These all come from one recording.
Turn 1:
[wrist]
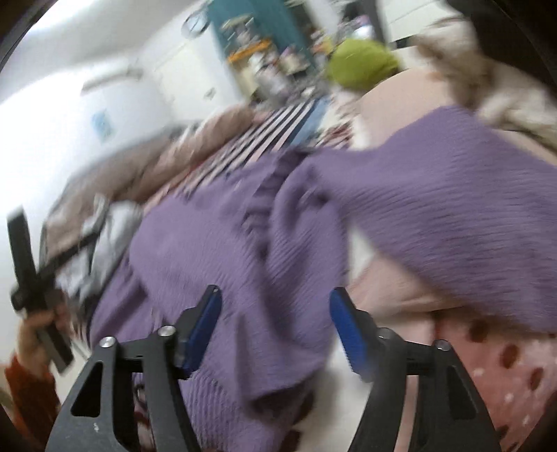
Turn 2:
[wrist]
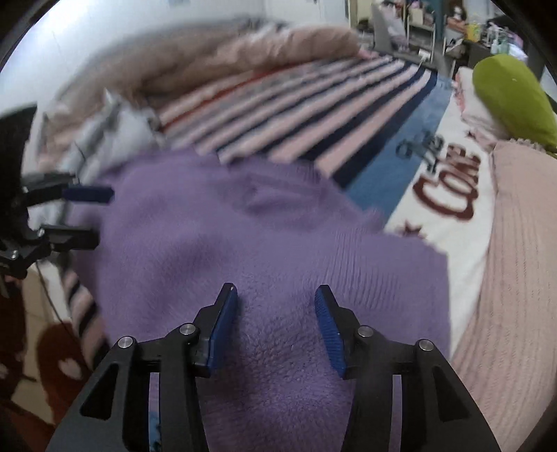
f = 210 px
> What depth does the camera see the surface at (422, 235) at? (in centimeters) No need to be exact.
21 cm
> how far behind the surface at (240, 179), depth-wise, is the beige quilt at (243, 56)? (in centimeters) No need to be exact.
24 cm
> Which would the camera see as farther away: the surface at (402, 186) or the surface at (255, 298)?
The surface at (402, 186)
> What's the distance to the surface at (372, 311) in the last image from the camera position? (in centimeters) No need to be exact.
12 cm
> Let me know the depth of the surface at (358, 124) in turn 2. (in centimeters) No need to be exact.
34 cm
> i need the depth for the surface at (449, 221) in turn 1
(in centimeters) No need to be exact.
10 cm
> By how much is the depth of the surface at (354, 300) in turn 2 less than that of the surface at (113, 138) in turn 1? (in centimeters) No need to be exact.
194 cm
